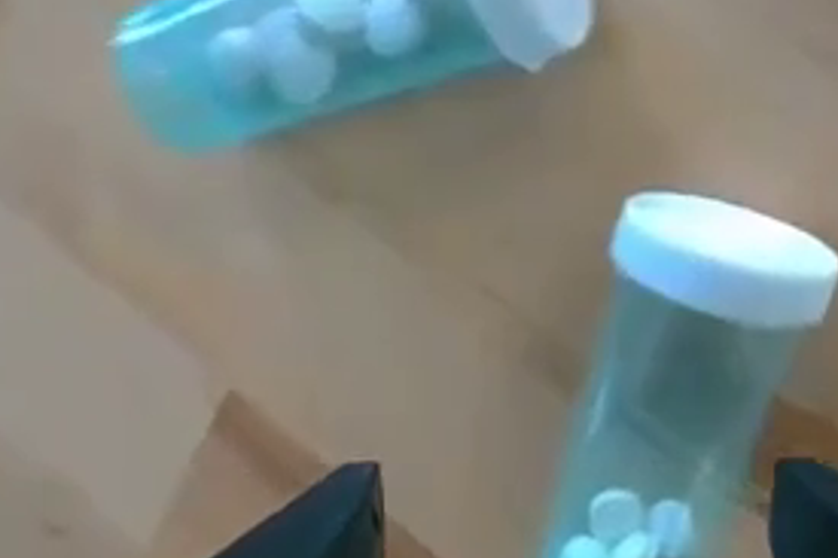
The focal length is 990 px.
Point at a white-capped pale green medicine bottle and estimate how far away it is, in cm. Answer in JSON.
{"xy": [729, 279], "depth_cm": 11.2}
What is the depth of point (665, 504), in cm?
12.9
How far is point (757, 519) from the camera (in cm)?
14.0
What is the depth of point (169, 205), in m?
0.166
